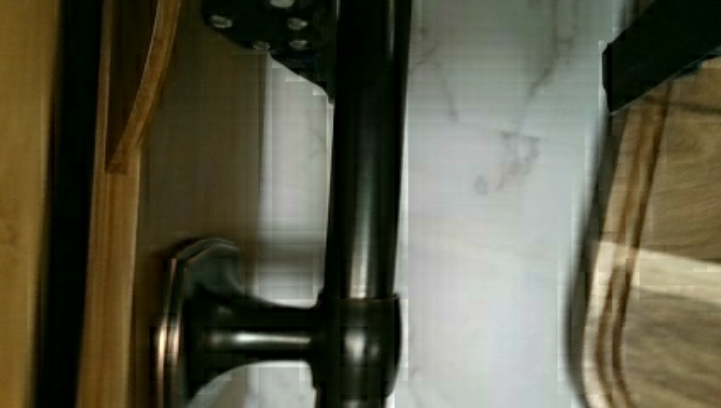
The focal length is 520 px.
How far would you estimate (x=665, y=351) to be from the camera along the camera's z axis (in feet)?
0.678

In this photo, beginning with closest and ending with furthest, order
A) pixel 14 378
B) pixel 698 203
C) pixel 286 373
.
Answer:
pixel 14 378
pixel 698 203
pixel 286 373

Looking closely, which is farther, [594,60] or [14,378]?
[594,60]

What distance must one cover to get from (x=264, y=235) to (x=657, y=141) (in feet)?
0.547

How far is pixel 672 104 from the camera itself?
0.206 metres

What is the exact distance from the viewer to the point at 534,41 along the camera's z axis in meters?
0.224

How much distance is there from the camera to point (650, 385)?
0.680 feet

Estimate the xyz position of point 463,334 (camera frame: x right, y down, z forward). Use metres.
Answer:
(0.041, 0.059, 0.228)

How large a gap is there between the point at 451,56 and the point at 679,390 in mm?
163

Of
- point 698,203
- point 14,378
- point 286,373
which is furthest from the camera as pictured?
point 286,373

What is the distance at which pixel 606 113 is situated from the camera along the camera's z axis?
221mm

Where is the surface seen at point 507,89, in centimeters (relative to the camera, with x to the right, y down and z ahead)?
(6.0, -4.7, 22.6)

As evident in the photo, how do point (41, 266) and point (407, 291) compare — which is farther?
point (407, 291)

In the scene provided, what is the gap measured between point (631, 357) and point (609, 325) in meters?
0.015

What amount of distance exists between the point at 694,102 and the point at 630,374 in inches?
4.32

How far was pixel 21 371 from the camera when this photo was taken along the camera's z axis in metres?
0.111

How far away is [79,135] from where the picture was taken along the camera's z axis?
116 mm

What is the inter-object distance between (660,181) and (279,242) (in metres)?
0.159

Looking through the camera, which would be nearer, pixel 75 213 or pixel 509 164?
pixel 75 213

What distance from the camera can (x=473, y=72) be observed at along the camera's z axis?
22.7 cm

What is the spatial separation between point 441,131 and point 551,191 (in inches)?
2.10

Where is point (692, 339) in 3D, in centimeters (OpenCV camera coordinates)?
(12.7, 5.5, 20.6)

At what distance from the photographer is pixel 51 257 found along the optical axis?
11.2cm
